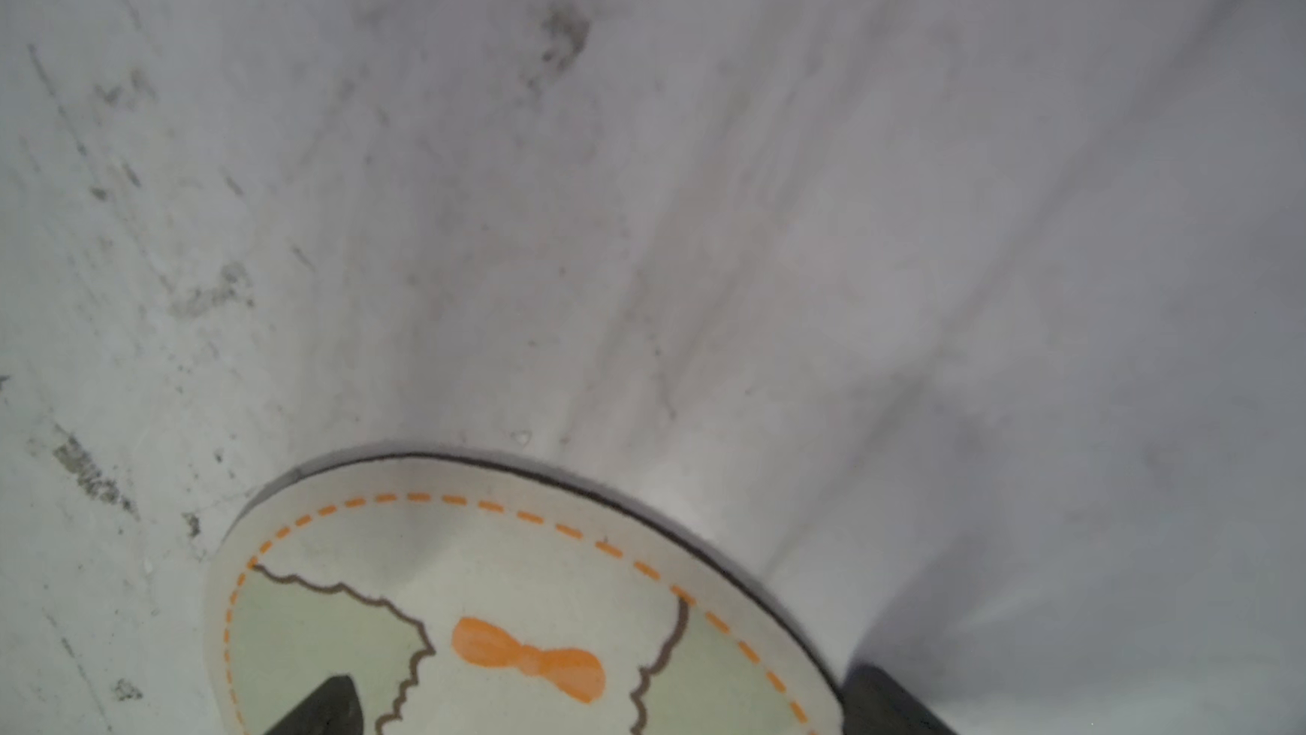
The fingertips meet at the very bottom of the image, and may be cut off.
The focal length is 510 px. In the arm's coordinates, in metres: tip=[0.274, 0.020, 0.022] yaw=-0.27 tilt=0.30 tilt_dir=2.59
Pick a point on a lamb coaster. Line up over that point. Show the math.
Lamb coaster: pixel (548, 714)
Going straight down, the gripper lands at: (614, 663)
Offset right in the picture ≈ -0.015 m
Offset up in the picture ≈ -0.019 m
Picture right, in the arm's axes = (cos(yaw), sin(yaw)) = (cos(-0.27), sin(-0.27)) = (0.964, -0.267)
Picture up, in the arm's axes = (-sin(yaw), cos(yaw)) = (0.267, 0.964)
Move = offset right * picture right + offset up * picture up = -0.015 * (0.964, -0.267) + (-0.019) * (0.267, 0.964) = (-0.020, -0.014) m
Target = tip + move = (0.274, 0.020) + (-0.020, -0.014) = (0.254, 0.006) m
Distance to move = sqrt((-0.020)^2 + (-0.014)^2) = 0.024 m
Lined up before the move (within 0.02 m)? 0.024 >= 0.02, so no
